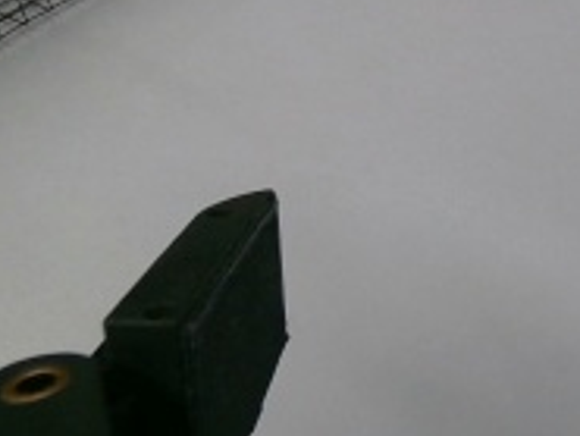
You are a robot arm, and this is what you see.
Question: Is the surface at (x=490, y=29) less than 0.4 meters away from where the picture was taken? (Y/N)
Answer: Y.

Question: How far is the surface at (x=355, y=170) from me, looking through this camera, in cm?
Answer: 26

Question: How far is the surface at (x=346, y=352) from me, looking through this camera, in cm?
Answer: 22

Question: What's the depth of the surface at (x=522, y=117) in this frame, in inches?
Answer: 10

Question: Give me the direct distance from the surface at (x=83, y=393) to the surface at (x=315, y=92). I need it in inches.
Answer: 9

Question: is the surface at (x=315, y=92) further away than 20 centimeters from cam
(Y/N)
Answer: Y.

